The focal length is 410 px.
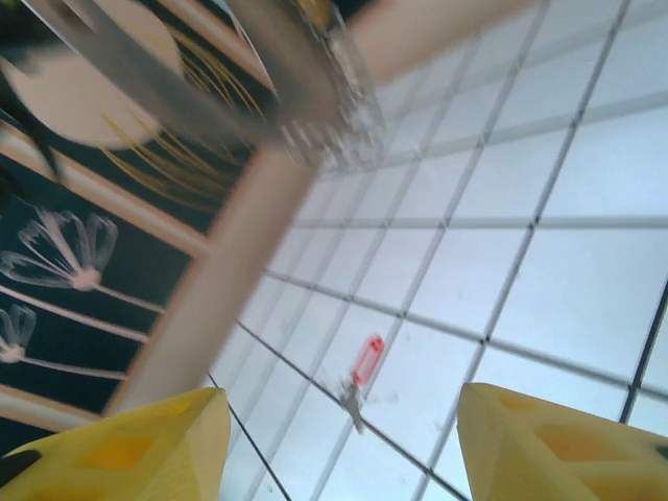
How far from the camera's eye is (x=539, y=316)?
0.279m

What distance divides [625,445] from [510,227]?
30.0 centimetres

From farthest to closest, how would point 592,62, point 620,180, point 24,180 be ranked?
1. point 24,180
2. point 592,62
3. point 620,180

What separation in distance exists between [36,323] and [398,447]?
1.993ft

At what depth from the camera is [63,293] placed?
0.652 m

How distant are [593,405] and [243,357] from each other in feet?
1.654

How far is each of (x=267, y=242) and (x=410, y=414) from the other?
1.759 ft

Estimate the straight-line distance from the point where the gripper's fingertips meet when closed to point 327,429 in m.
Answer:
0.329

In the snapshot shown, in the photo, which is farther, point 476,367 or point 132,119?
point 132,119

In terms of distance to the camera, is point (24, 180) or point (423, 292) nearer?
point (423, 292)

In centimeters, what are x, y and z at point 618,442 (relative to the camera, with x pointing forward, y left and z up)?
(6.4, -4.5, -2.9)

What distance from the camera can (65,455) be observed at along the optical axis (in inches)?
2.50

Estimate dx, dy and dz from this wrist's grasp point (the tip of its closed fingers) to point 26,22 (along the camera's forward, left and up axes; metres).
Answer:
(0.084, 0.135, 0.135)

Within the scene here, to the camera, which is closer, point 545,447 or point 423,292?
point 545,447

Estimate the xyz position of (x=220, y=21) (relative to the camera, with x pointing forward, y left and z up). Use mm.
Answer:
(745, 206, 425)

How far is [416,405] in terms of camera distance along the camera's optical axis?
1.059 feet

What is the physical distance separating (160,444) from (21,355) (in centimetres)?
73.5

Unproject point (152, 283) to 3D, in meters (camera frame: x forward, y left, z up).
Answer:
(0.713, 0.314, -0.049)

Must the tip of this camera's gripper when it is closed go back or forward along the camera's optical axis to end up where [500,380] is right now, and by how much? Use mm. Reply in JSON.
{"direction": "forward", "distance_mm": 185}

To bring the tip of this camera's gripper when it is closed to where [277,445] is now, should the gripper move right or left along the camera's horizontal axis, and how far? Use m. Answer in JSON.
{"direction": "left", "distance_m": 0.064}

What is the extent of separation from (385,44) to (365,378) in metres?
0.558

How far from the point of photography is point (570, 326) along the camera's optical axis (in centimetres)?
25.9

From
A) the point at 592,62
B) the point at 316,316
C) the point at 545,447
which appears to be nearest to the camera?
the point at 545,447

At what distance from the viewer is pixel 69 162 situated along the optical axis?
65.0cm

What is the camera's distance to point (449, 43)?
0.612 m

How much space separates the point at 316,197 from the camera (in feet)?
2.417

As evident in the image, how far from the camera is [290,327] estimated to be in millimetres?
564
